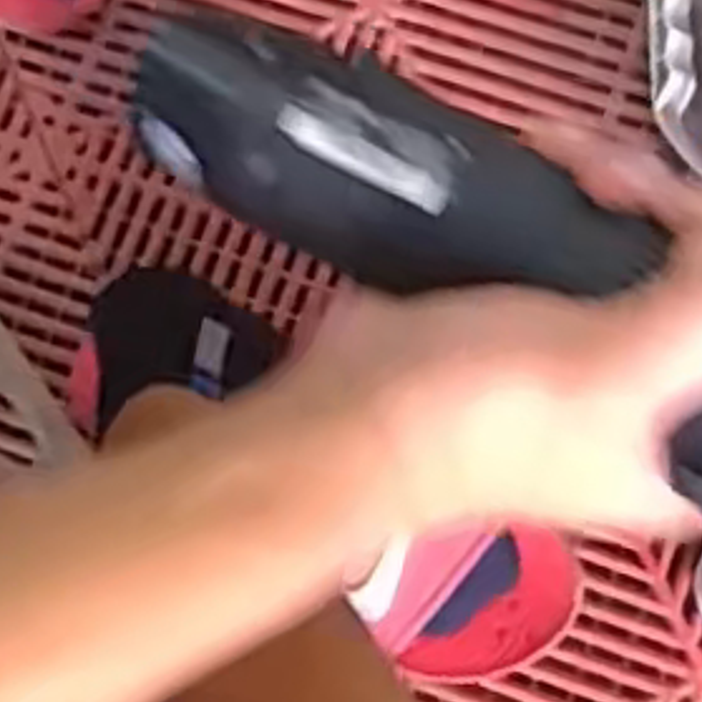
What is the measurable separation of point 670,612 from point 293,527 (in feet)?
1.46

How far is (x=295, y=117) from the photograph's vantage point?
1.135 ft

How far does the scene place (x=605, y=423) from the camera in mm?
309

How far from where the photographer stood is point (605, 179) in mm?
339

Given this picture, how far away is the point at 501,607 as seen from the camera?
70.4cm

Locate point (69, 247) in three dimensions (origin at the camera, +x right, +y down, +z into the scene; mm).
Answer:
(-150, -55, 776)

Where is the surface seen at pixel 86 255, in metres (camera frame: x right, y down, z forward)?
(-0.140, -0.051, 0.772)

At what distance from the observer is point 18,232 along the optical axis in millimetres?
783

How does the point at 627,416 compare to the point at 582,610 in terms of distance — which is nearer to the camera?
the point at 627,416

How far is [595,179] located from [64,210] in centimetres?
49.0

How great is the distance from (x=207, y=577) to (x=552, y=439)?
8.1cm

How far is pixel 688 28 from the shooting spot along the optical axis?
0.60 metres

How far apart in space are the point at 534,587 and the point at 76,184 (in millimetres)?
324

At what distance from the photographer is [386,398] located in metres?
0.32

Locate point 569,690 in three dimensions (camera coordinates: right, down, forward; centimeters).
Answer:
(11.0, 17.0, 71.7)

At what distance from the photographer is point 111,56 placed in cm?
79.4

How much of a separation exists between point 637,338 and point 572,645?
0.45 meters

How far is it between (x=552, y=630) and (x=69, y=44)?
0.41m

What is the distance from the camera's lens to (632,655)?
717mm
